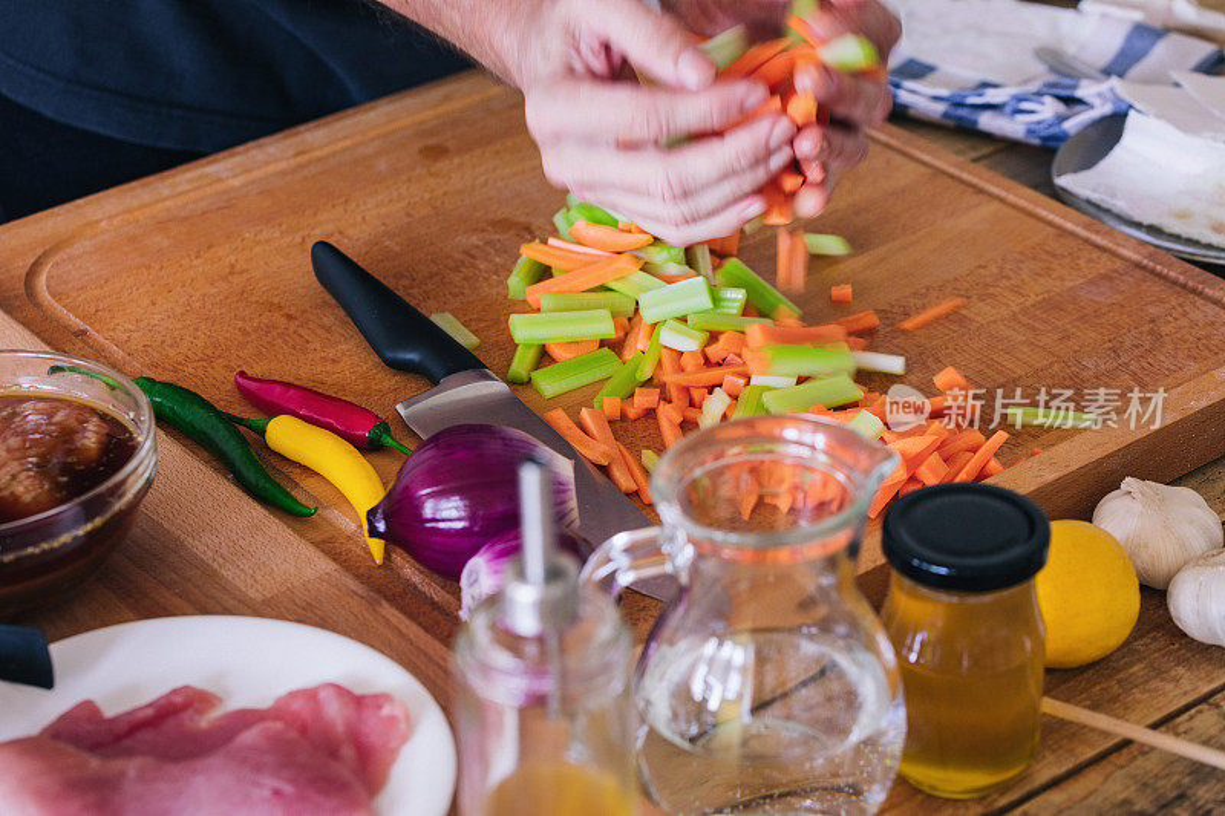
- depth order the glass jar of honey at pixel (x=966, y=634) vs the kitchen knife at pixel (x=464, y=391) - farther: kitchen knife
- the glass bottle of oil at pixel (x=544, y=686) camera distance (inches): 28.1
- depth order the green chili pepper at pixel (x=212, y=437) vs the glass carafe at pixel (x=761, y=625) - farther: green chili pepper
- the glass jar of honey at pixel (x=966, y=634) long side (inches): 4.9
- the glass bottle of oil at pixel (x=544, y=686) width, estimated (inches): 2.4
